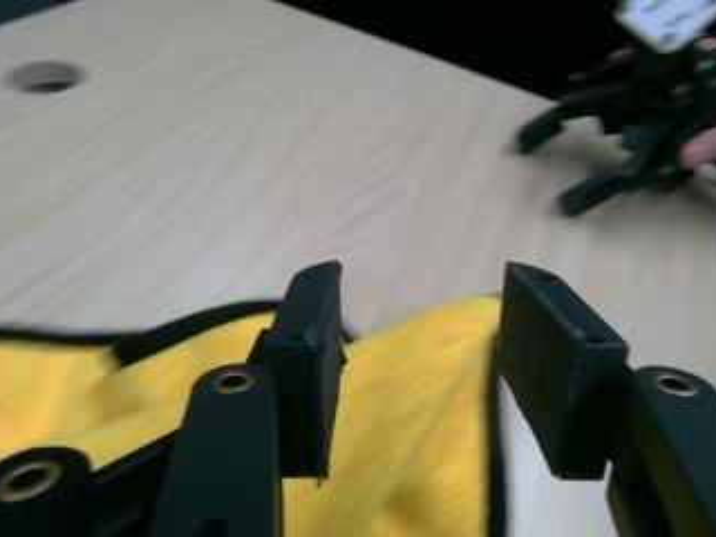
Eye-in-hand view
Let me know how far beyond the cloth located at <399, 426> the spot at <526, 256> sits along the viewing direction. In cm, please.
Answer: 11.4 cm.
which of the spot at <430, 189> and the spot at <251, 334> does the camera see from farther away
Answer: The spot at <430, 189>.
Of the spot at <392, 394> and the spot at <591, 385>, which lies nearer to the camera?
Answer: The spot at <591, 385>.
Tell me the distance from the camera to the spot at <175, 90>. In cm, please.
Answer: 38.9 cm.
